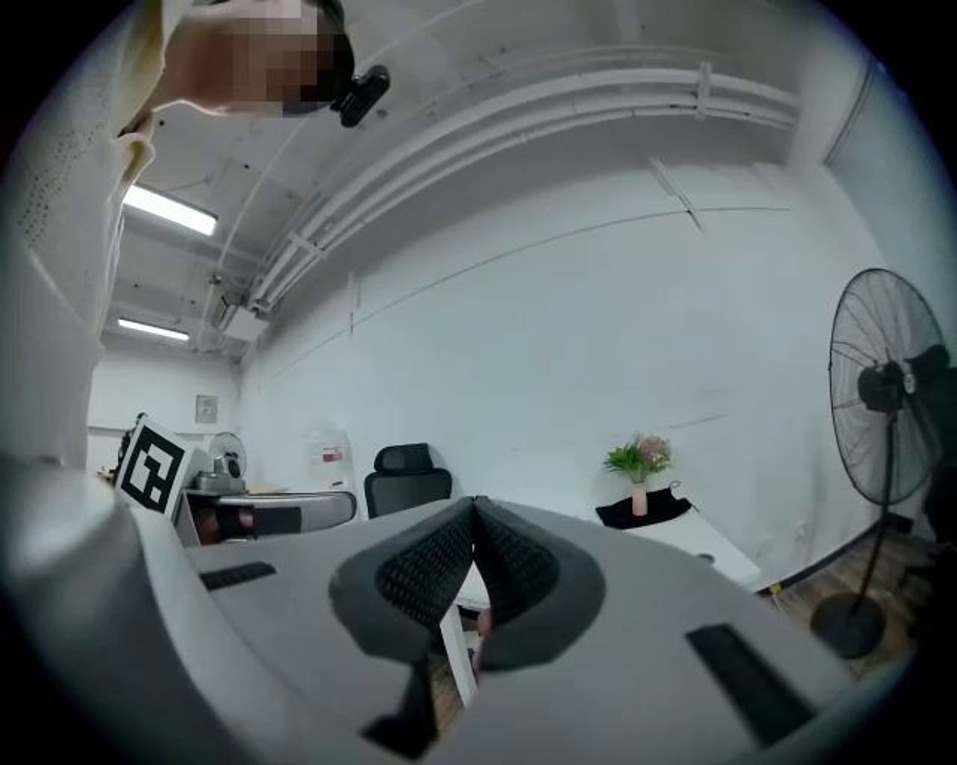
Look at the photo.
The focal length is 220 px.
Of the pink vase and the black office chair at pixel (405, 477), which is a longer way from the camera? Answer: The black office chair.
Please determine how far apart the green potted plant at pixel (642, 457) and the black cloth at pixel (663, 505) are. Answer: 231 mm.
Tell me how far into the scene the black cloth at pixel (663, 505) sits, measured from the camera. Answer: 663 mm.
